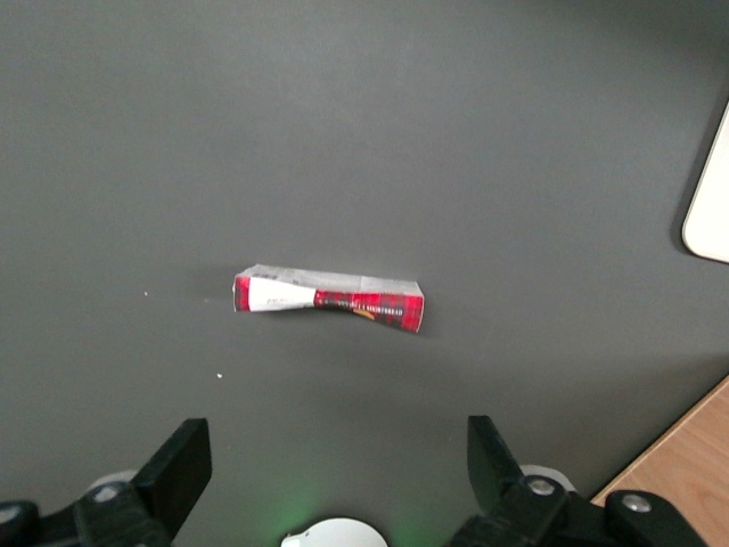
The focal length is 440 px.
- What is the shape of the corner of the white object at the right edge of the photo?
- Rounded
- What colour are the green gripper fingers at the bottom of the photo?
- Black
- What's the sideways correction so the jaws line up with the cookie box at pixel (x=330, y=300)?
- 26 mm left.
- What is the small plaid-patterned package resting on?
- It is resting on a plain grey surface.
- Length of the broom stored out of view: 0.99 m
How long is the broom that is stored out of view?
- The broom is 0.99 m long.
